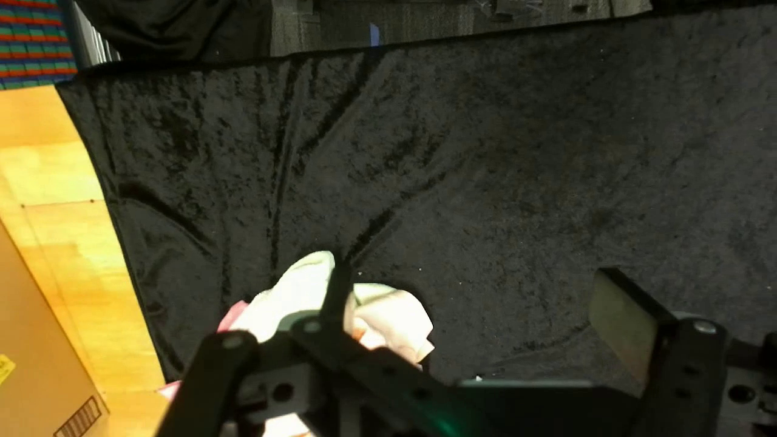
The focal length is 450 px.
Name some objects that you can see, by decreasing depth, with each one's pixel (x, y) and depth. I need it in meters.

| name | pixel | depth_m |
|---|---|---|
| cardboard box | [46, 391] | 0.605 |
| white cloth | [377, 315] | 0.533 |
| black velvet cloth | [488, 179] | 0.502 |

